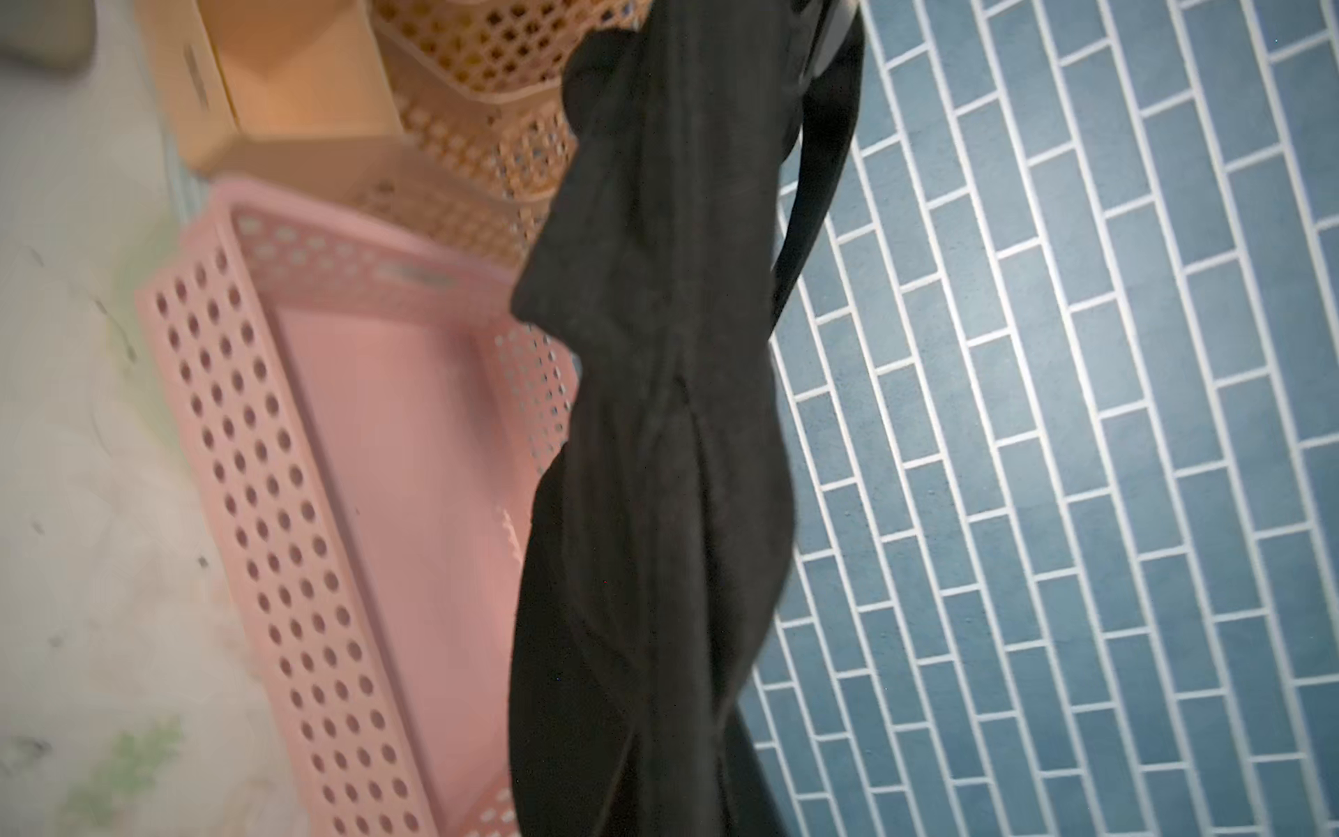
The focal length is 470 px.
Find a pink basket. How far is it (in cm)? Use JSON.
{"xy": [369, 402], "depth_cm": 32.2}
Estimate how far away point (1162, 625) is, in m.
0.428
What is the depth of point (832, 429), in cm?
48.8
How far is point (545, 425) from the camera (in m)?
0.455
